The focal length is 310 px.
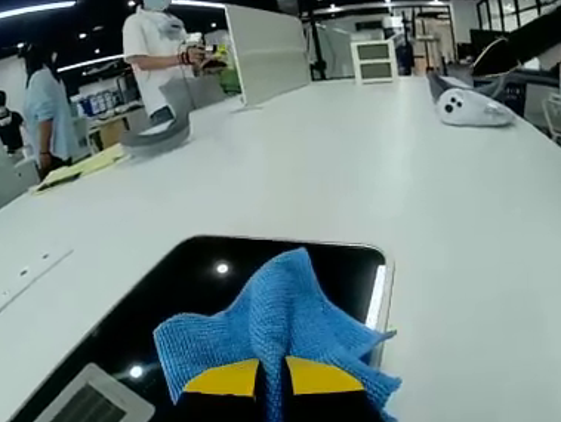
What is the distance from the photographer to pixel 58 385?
0.119m

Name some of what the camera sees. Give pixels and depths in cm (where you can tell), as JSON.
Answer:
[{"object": "mirror", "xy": [219, 305]}, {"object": "table", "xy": [515, 305], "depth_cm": 12.9}, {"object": "blue cleaning cloth", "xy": [276, 323], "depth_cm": 12.7}]

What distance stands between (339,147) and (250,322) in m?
0.335

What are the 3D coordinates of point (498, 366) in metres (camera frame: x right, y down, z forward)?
(0.100, 0.068, 0.103)

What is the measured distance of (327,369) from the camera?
0.095m

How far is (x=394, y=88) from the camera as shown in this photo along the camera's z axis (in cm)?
97.6

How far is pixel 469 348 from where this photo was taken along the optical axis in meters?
0.117

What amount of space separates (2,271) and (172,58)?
1308mm

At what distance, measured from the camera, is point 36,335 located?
164 millimetres

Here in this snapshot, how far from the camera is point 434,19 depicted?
16.859 ft

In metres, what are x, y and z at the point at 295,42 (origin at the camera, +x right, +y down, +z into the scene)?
(0.078, -0.806, 1.340)

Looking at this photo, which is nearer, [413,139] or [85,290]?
[85,290]

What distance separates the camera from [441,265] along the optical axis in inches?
6.84

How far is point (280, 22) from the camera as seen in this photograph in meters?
1.188

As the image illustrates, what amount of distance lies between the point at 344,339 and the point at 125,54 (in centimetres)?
154.3

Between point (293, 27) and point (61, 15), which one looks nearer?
point (293, 27)

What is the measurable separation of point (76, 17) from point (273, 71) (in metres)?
4.717

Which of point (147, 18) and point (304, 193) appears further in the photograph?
point (147, 18)
